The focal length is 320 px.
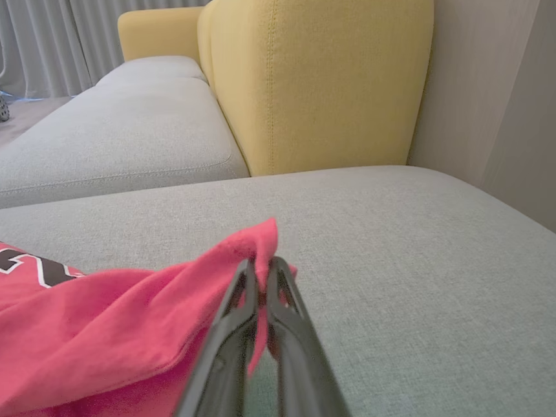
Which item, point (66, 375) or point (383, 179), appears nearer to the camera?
point (66, 375)

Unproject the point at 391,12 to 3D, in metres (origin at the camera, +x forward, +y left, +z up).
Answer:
(0.523, -0.172, 0.299)

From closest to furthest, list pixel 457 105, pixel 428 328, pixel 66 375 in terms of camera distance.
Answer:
pixel 66 375, pixel 428 328, pixel 457 105

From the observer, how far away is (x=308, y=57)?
0.52 meters

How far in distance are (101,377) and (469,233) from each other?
343 millimetres

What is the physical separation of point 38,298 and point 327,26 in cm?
52.4

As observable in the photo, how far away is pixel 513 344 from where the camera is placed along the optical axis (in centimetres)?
21.3

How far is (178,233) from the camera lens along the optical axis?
0.31 metres

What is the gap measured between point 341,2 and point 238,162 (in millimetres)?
322

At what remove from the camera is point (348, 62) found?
1.766 ft

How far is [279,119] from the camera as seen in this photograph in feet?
1.86

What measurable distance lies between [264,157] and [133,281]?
19.35 inches

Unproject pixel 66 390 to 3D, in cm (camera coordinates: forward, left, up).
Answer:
(10.0, 7.4, -6.4)

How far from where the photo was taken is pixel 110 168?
58.3 cm

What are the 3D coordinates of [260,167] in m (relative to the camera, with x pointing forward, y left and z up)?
(0.641, 0.036, 0.081)

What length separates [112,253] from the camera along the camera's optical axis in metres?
0.28

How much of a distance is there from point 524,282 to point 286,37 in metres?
0.45

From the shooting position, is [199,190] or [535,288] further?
[199,190]

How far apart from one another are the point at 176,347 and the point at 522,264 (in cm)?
31.1

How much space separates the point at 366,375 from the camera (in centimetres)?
19.0

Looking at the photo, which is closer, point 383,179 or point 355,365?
point 355,365

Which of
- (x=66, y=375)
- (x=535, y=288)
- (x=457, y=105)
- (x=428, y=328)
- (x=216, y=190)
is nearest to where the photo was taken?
(x=66, y=375)

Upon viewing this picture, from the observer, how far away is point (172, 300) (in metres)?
0.11
